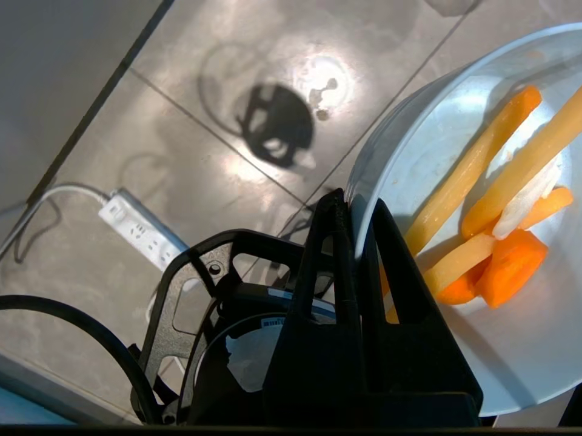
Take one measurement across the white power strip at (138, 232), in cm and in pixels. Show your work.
Real size ≈ 6.1 cm
Endpoints: (129, 243), (154, 216)
Size in pixels = √((154 − 129)² + (243 − 216)²) = 37 px
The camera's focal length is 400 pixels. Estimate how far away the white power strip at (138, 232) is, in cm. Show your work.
Depth = focal length × real size / size in pixels = 400 × 6.1 / 37 = 65.9 cm
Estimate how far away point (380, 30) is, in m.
0.641
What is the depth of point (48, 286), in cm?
72.1
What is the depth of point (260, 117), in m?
0.667
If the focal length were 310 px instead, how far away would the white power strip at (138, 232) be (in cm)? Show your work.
Depth = focal length × real size / size in pixels = 310 × 6.1 / 37 = 51.1 cm
